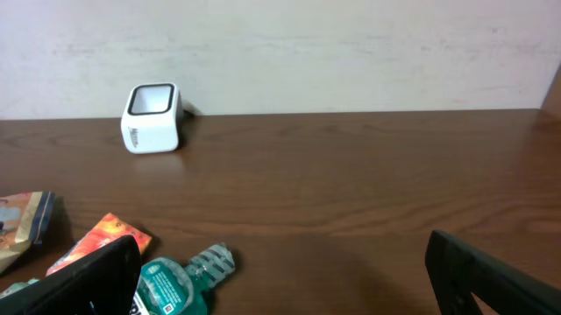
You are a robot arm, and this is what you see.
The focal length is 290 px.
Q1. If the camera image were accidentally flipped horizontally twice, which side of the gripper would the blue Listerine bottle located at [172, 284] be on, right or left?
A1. Left.

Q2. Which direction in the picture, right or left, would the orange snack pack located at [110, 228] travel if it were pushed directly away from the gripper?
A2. Left.

